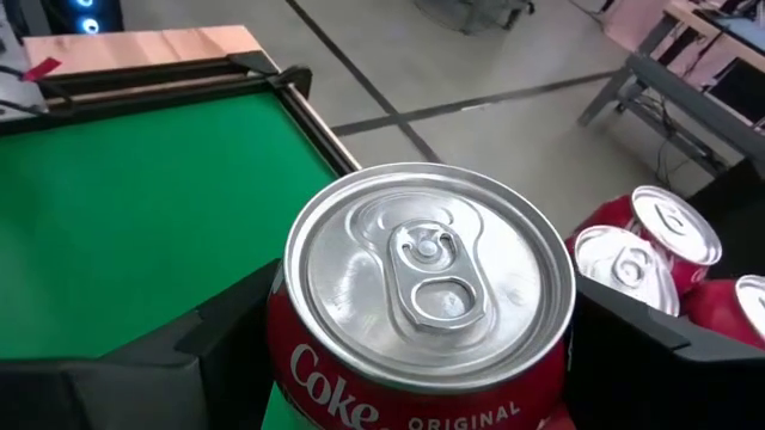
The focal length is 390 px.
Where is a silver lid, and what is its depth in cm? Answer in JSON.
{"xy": [617, 258], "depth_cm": 18.0}
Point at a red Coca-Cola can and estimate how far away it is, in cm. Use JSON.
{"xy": [723, 305], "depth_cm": 19.3}
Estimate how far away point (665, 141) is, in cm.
265.6
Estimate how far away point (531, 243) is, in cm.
8.0
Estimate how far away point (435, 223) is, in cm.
7.9
